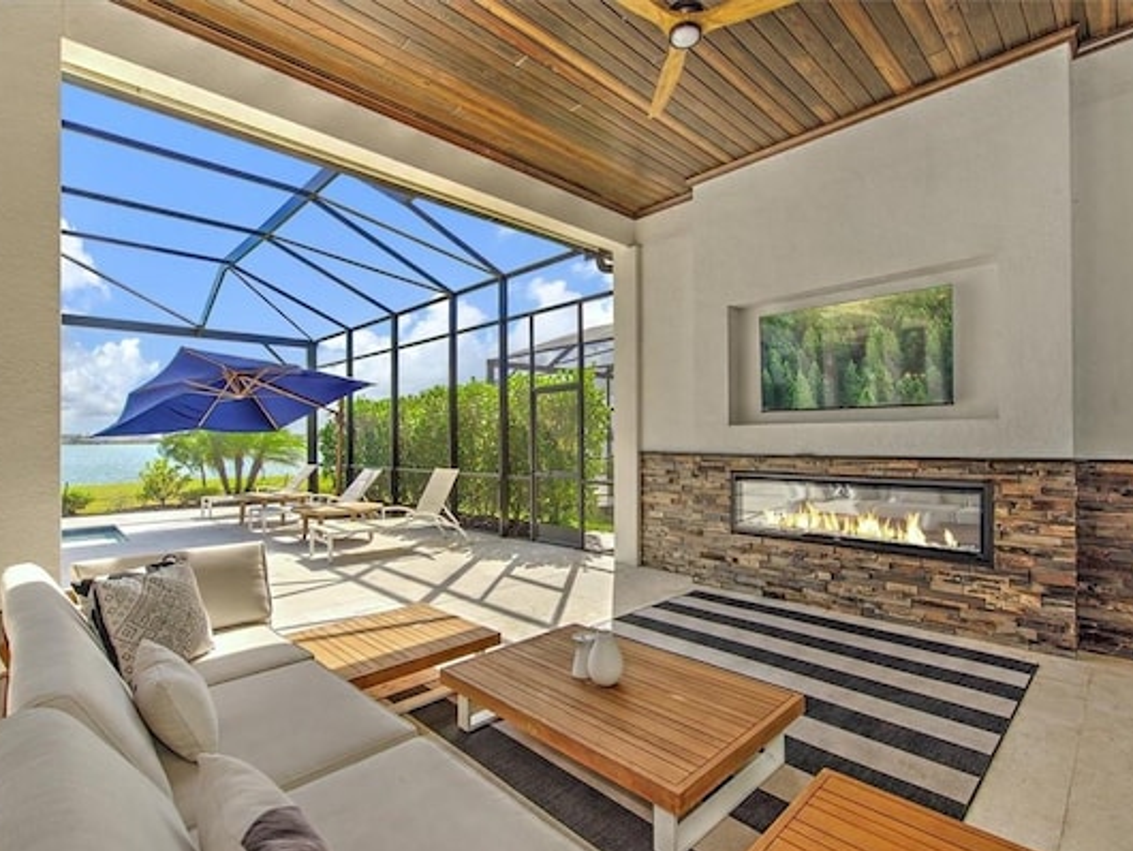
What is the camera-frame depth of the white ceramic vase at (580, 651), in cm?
240.2
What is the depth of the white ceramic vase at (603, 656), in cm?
234.2
